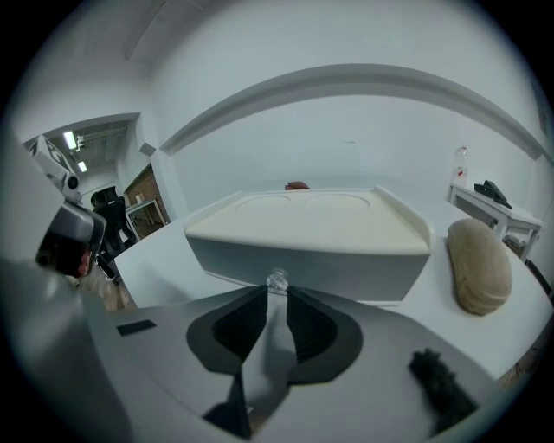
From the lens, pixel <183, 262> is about 191 mm away.
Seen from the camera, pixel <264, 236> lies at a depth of 102 mm.
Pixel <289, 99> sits 714 mm from the camera.
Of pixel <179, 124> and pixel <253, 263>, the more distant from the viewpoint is pixel <179, 124>.
